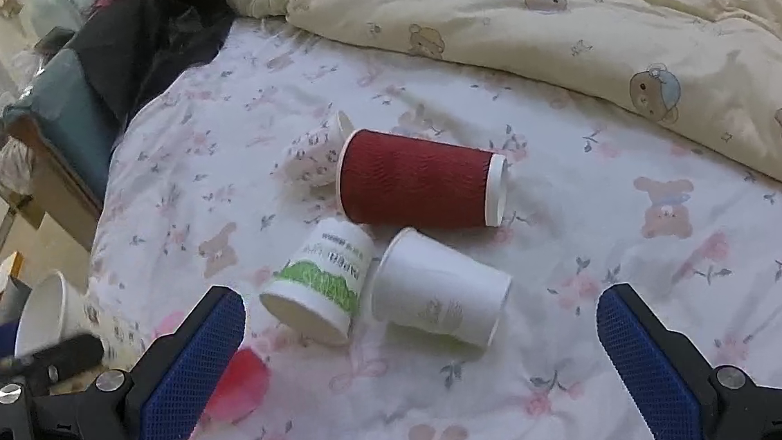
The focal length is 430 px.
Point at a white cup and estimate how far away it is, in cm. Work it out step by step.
Position in the image: (429, 286)
Edge pixels: (377, 268), (502, 309)
Span in the image = √((502 − 377)² + (309 − 268)²) = 132 px
Actual span ≈ 8.2 cm
Distance = focal length × actual span / span in the image = 430 × 8.2 / 132 = 26.7 cm
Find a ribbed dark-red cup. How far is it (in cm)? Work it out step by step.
Position in the image: (394, 180)
Edge pixels: (338, 174), (486, 187)
Span in the image = √((486 − 338)² + (187 − 174)²) = 149 px
Actual span ≈ 11.5 cm
Distance = focal length × actual span / span in the image = 430 × 11.5 / 149 = 33.2 cm
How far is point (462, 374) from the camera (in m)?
0.262
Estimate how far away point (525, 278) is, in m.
0.299
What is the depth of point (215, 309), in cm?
9.5
